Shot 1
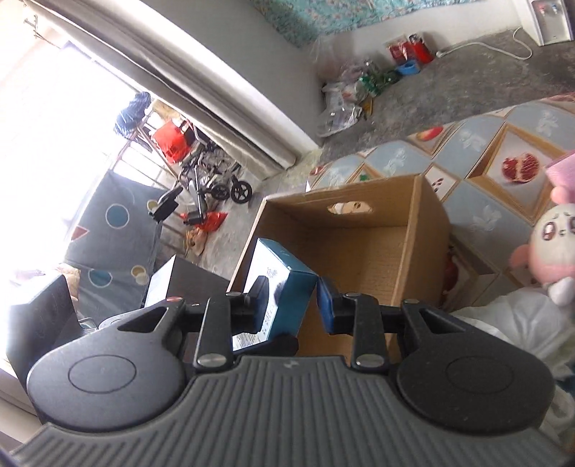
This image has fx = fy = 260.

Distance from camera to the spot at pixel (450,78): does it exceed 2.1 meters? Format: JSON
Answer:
{"result": false}
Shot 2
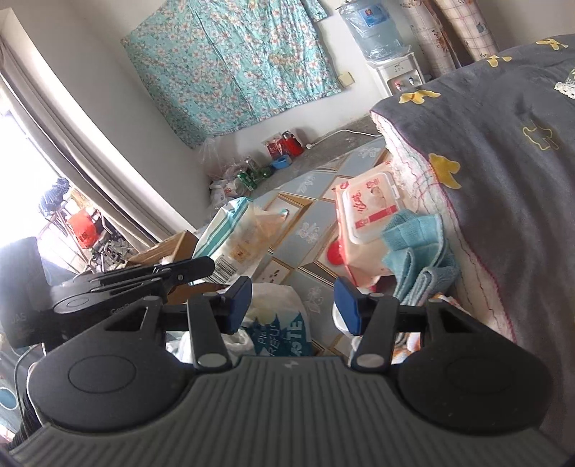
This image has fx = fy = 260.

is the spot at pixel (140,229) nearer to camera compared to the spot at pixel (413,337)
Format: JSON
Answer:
{"result": false}
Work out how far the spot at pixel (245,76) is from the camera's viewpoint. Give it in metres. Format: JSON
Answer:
{"result_m": 1.54}
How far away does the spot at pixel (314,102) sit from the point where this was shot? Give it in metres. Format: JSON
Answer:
{"result_m": 1.65}
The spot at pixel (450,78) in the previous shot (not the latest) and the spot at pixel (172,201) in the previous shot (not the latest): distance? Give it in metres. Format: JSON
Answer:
{"result_m": 1.98}
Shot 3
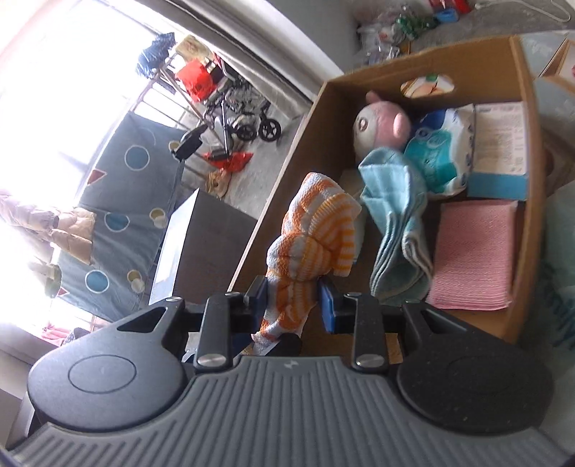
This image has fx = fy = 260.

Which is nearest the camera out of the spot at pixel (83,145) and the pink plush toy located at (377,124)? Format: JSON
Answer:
{"result": "pink plush toy located at (377,124)"}
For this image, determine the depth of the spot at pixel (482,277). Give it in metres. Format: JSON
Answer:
{"result_m": 0.20}
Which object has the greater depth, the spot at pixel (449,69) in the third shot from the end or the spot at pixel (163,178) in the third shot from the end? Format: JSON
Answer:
{"result": "spot at pixel (163,178) in the third shot from the end"}
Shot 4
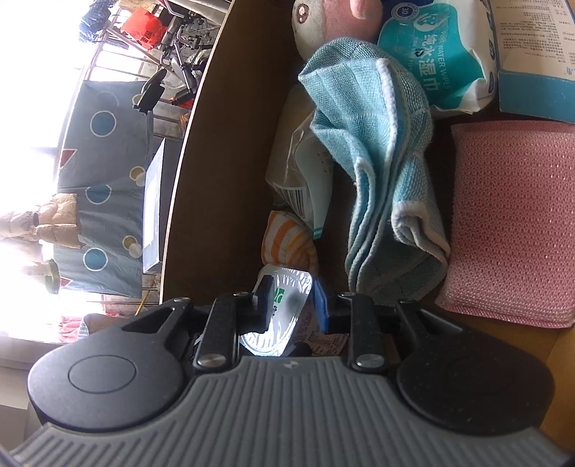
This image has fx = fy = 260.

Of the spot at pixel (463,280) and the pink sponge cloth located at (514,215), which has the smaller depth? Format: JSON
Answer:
{"result": "pink sponge cloth located at (514,215)"}
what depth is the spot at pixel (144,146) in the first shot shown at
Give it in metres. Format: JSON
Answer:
{"result_m": 2.12}
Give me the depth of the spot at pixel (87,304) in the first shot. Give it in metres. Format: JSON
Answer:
{"result_m": 1.64}
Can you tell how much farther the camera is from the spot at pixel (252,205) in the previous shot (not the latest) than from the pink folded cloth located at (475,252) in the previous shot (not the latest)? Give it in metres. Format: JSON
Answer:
{"result_m": 1.39}
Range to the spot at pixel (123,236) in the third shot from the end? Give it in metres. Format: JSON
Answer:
{"result_m": 1.69}
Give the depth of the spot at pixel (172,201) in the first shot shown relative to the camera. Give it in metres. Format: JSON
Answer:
{"result_m": 1.81}
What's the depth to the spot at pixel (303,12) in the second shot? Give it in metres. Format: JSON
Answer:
{"result_m": 1.23}
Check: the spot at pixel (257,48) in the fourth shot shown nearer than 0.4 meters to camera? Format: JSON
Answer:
{"result": true}
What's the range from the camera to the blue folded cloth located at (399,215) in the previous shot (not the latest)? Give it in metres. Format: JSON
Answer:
{"result_m": 0.25}
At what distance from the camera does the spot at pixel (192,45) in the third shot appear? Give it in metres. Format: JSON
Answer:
{"result_m": 1.93}
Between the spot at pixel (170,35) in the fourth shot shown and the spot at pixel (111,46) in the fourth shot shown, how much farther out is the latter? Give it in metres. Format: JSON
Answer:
{"result_m": 0.21}
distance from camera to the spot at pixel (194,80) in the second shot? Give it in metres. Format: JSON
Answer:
{"result_m": 1.55}
